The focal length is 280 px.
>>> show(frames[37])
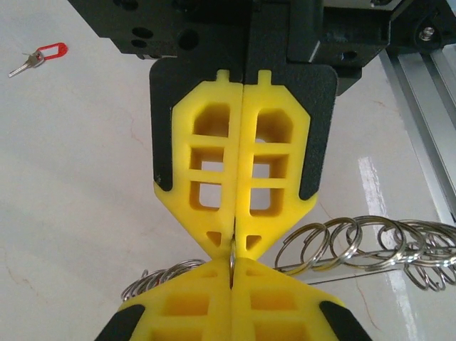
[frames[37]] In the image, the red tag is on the left.
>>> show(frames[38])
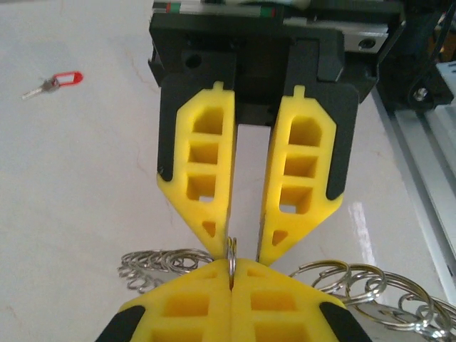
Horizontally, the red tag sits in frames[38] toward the left.
